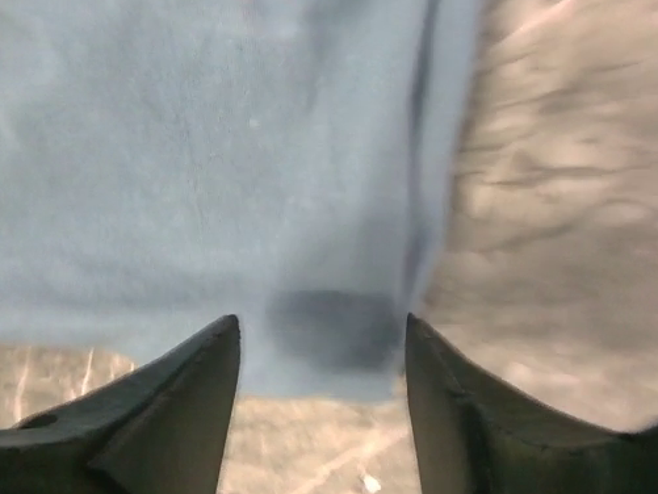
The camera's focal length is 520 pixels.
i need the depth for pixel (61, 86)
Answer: 5.7 in
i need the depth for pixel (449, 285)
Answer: 6.9 in
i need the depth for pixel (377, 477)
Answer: 8.2 in
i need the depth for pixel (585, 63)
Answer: 5.7 in
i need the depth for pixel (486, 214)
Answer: 6.5 in
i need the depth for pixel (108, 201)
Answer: 6.3 in
